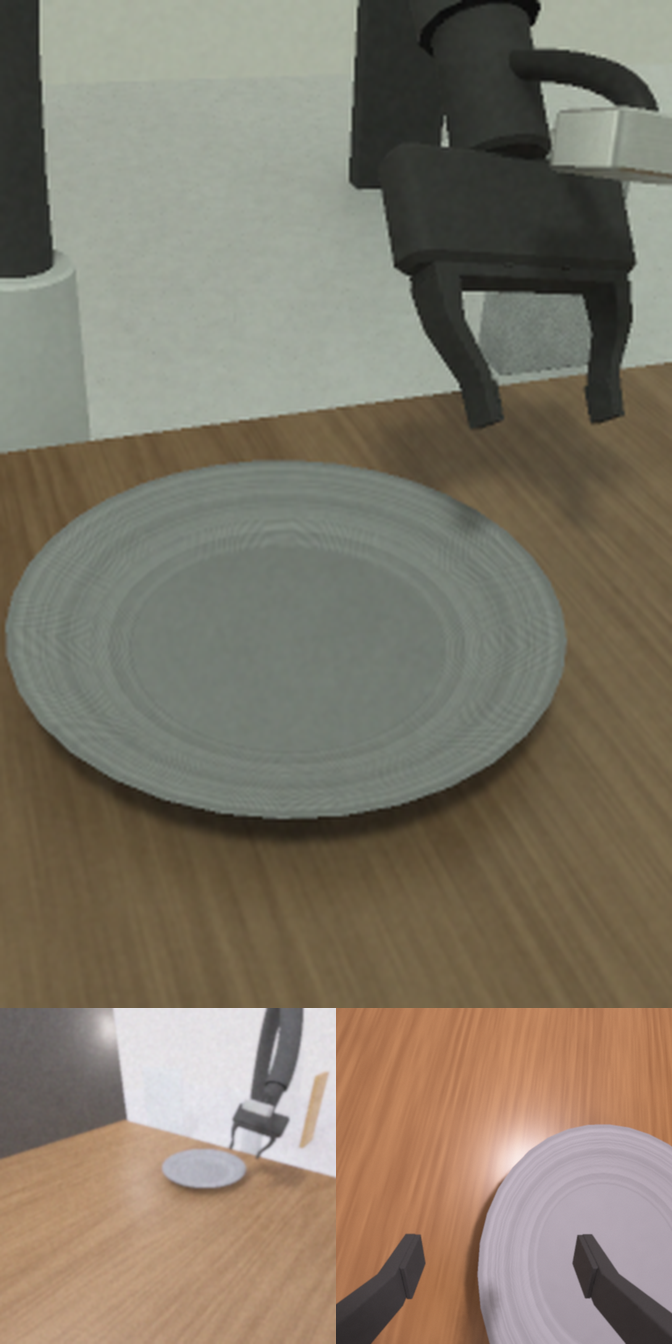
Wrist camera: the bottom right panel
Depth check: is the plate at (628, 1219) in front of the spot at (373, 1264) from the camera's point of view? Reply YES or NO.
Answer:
NO
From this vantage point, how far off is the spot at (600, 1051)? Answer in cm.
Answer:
28.0
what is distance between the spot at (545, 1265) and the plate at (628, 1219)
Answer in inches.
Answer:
3.7
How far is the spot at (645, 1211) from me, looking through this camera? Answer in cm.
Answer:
23.2
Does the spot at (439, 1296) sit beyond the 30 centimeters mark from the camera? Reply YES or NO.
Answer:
NO
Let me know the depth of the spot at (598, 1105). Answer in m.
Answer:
0.259
